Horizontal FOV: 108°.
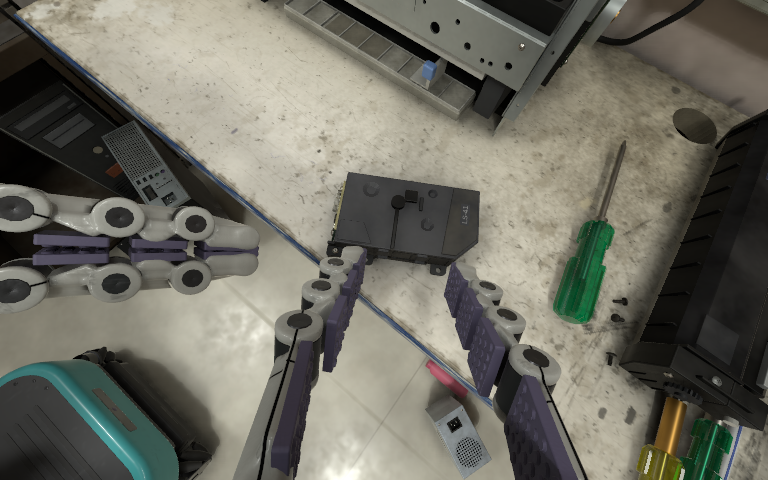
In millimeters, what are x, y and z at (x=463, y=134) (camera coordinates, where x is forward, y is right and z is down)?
(276, 78, -103)

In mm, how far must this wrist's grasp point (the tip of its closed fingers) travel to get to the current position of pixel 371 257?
86

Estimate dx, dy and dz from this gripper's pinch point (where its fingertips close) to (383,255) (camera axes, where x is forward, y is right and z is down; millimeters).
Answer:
(70, -12, -13)

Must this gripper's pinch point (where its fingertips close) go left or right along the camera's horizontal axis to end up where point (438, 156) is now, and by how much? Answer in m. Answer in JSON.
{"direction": "right", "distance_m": 0.039}

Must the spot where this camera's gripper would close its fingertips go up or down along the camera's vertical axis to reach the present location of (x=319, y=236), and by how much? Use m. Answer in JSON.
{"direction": "up", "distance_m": 0.028}

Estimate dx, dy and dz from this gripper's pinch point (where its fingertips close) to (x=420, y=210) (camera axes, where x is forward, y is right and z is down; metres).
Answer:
(0.071, 0.016, -0.048)

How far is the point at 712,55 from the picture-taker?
11.40 inches

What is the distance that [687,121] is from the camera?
31.3 cm

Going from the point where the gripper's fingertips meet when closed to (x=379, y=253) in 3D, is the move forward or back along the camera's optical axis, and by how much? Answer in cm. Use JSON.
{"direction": "forward", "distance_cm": 6.7}

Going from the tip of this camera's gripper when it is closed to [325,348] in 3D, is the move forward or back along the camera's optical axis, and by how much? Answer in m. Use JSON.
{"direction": "back", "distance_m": 0.050}

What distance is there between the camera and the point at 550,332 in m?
0.220

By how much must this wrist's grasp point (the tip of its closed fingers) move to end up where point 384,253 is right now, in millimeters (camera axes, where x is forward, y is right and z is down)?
(65, -12, -15)

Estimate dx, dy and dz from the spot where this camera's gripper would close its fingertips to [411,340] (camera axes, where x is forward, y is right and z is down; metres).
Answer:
(0.068, 0.009, 0.052)

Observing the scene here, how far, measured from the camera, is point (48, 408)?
616 millimetres

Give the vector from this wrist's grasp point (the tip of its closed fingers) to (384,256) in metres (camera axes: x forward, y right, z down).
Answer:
(0.070, -0.012, -0.012)

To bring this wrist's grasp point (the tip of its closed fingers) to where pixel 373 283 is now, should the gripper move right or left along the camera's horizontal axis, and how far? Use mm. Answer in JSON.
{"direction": "left", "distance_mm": 20}

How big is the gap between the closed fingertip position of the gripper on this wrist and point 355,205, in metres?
0.094
